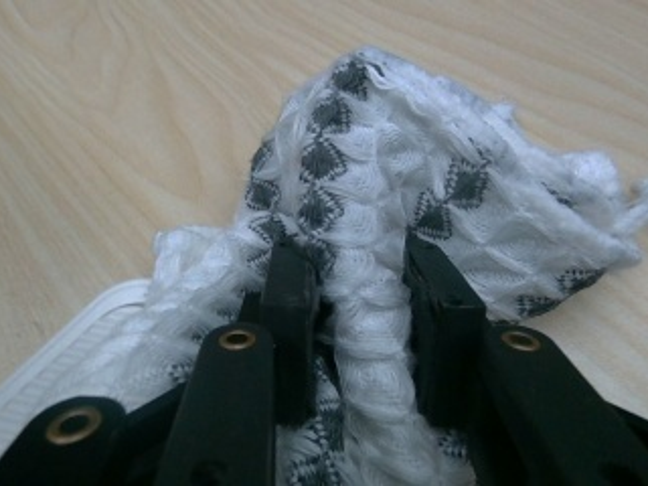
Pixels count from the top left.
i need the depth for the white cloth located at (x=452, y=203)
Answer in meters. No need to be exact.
~0.08 m
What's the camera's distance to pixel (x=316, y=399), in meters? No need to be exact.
~0.08 m
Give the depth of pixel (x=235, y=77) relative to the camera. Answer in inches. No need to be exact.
~6 in
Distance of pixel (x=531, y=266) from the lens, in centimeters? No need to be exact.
~8 cm
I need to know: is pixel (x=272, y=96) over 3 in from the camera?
yes
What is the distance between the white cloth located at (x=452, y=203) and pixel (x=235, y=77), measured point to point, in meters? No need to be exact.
~0.11 m
